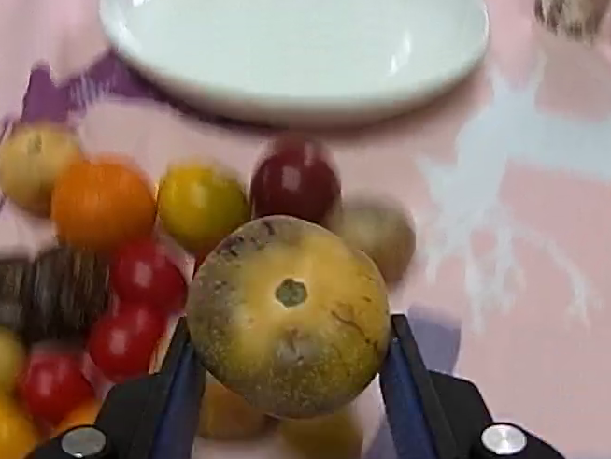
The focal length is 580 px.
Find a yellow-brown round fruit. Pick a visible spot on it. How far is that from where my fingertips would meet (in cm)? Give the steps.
Where the fingertips would meet: pixel (301, 345), depth ≈ 12.9 cm
Yellow-brown round fruit: pixel (290, 315), depth ≈ 10.1 cm
Forward = object depth − fingertip depth = 10.1 − 12.9 = -2.8 cm
Right of the fingertips ≈ -0.2 cm
Down from the fingertips ≈ -1.4 cm
Distance = √(forward² + right² + down²) = √((-2.8)² + (-0.2)² + (-1.4)²) = 3.1 cm
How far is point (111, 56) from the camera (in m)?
0.349
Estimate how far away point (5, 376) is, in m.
0.179
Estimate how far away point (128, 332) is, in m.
0.194
